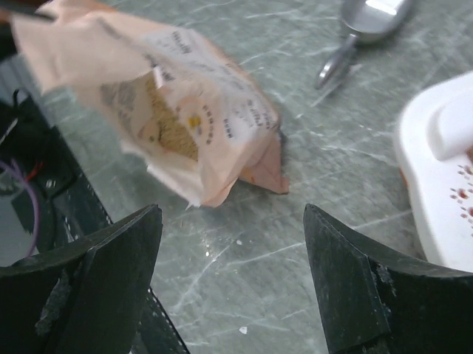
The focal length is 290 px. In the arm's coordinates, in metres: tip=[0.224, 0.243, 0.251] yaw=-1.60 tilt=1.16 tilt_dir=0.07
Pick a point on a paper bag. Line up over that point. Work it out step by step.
Paper bag: pixel (185, 108)
Where the gripper would land: (280, 239)
Gap right in the image ~ -0.055 m
Gap up in the image ~ 0.092 m
Image right, in the arm's axes = (cos(yaw), sin(yaw)) = (cos(-1.60), sin(-1.60)) = (-0.029, -1.000)
Image up, in the arm's axes = (-sin(yaw), cos(yaw)) = (1.000, -0.029)
Move = gap right * image right + gap up * image up = -0.055 * (-0.029, -1.000) + 0.092 * (1.000, -0.029) = (0.094, 0.052) m
New position = tip + move = (0.224, 0.243) + (0.094, 0.052) = (0.318, 0.295) m
Distance to move = sqrt(0.094**2 + 0.052**2) = 0.107 m
Lined up to begin with (within 0.02 m)? 0.107 >= 0.02, so no
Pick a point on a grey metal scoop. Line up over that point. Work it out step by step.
Grey metal scoop: pixel (368, 20)
Where the gripper would land: (280, 239)
Gap right in the image ~ 0.141 m
Gap up in the image ~ 0.319 m
Image right, in the arm's axes = (cos(yaw), sin(yaw)) = (cos(-1.60), sin(-1.60)) = (-0.029, -1.000)
Image up, in the arm's axes = (-sin(yaw), cos(yaw)) = (1.000, -0.029)
Move = gap right * image right + gap up * image up = 0.141 * (-0.029, -1.000) + 0.319 * (1.000, -0.029) = (0.315, -0.150) m
New position = tip + move = (0.224, 0.243) + (0.315, -0.150) = (0.539, 0.093) m
Distance to move = sqrt(0.315**2 + (-0.150)**2) = 0.349 m
Lined up to begin with (within 0.02 m)? 0.349 >= 0.02, so no
